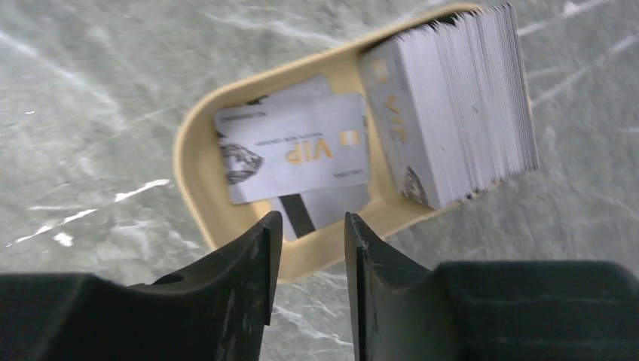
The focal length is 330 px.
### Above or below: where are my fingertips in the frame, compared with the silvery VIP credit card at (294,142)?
below

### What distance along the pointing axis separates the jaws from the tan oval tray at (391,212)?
34 mm

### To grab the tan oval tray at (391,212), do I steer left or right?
right

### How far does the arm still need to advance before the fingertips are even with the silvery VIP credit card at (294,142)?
60 mm

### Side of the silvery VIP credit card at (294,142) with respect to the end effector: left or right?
left

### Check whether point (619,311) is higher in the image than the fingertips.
no

